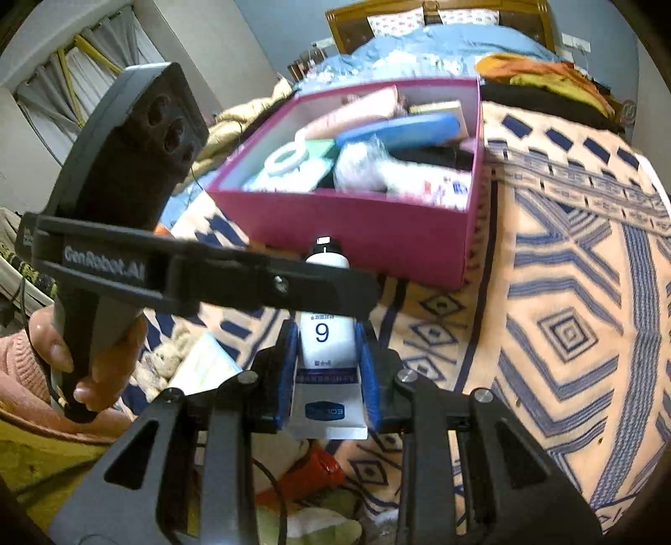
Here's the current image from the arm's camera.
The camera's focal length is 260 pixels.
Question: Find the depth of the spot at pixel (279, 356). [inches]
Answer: 4 in

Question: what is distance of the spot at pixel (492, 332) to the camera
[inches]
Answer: 7 in

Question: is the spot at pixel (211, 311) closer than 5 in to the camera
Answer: No

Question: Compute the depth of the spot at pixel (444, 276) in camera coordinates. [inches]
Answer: 8 in

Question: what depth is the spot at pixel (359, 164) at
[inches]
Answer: 8 in

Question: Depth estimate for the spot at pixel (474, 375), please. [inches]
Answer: 6 in

